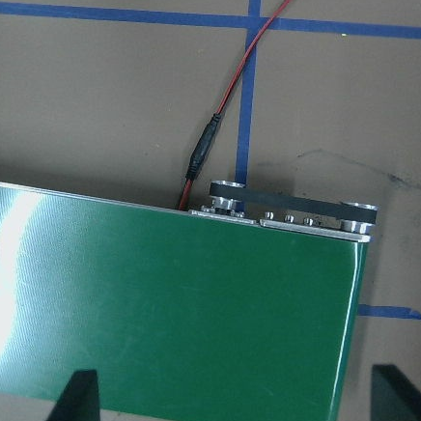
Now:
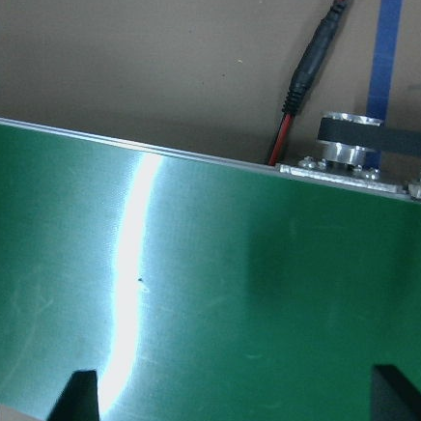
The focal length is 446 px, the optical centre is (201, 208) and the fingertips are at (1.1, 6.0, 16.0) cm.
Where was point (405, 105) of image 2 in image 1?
[256, 175]
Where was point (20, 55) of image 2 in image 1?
out of view
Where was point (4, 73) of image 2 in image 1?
out of view
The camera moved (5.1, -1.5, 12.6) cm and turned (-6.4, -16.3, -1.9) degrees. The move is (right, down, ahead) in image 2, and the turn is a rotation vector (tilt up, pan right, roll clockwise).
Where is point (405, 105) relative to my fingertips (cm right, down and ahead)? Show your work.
Same point in image 1: (256, 175)
Lens distortion: small
With the camera's turn undone = (256, 175) rotated by (6.4, 16.3, 1.9) degrees = (398, 123)
Parallax in y = 123 - 105 = 18 px
Pixels from centre = 123 - 208 = -85 px
Depth = (focal length * move down - pixels from centre * move ahead) / parallax = (446 * (-1.5) - (-85) * 12.6) / 18 = (-669 - (-1071)) / 18 = 402 / 18 = 22.3 cm
Right of the camera = (x - centre x) * depth / focal length = (405 - 201) * 22.3 / 446 = 10.2 cm
Down from the camera = (y - centre y) * depth / focal length = (105 - 208) * 22.3 / 446 = -5.2 cm
Offset = (right, down, depth) - fingertips = (10.2, -5.2, 22.3) - (1.1, 6.0, 16.0) = (9.1, -11.2, 6.3) cm
Between the fingers? no
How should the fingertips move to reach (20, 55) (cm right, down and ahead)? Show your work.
Same point in image 1: out of view, so can't triangulate
Estimated depth: about 28.6 cm
Right of the camera = (x - centre x) * depth / focal length = (20 - 201) * 28.6 / 446 = -11.6 cm
Down from the camera = (y - centre y) * depth / focal length = (55 - 208) * 28.6 / 446 = -9.8 cm
Offset = (right, down, depth) - fingertips = (-11.6, -9.8, 28.6) - (1.1, 6.0, 16.0) = (-12.7, -15.8, 12.6) cm
Between the fingers? no
